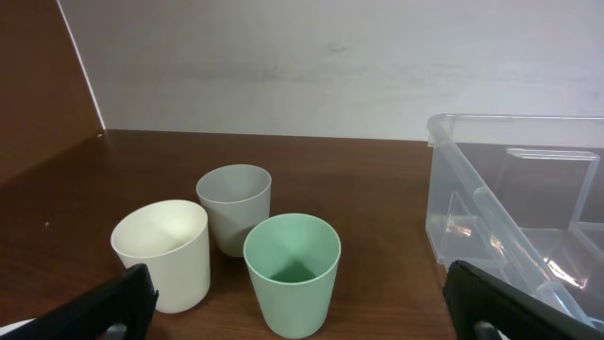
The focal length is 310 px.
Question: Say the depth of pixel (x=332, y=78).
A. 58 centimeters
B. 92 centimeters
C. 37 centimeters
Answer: A

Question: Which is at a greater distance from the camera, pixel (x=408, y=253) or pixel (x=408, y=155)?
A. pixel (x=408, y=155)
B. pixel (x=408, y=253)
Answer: A

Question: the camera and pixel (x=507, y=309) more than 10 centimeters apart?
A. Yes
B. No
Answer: B

